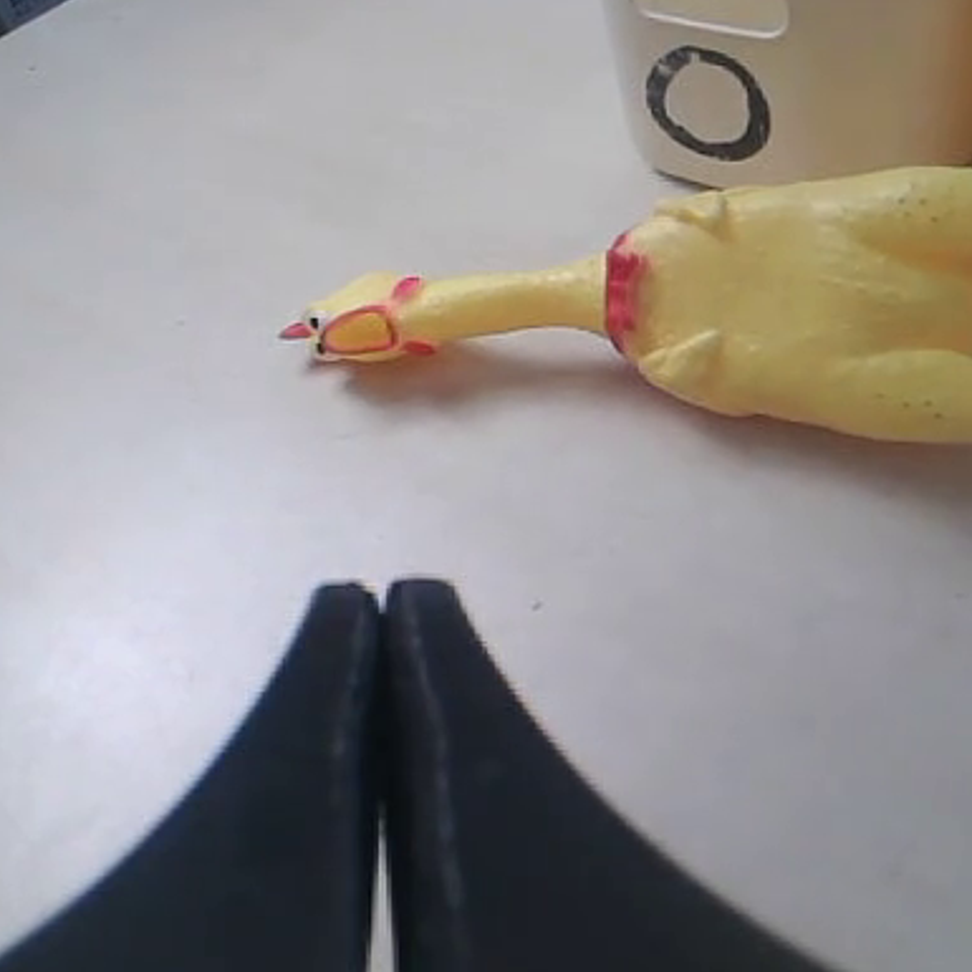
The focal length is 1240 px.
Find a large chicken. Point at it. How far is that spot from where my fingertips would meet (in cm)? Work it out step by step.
Where the fingertips would meet: pixel (376, 669), depth ≈ 12.0 cm
Large chicken: pixel (791, 291), depth ≈ 43.2 cm
Forward = object depth - fingertip depth = 43.2 - 12.0 = 31.2 cm
Right of the fingertips ≈ 14.2 cm
Down from the fingertips ≈ -4.8 cm
Straight-line distance = √(forward² + right² + down²) = √(31.2² + 14.2² + (-4.8)²) = 34.6 cm
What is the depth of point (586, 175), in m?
0.62
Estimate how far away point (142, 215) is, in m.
0.72
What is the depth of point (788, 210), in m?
0.44
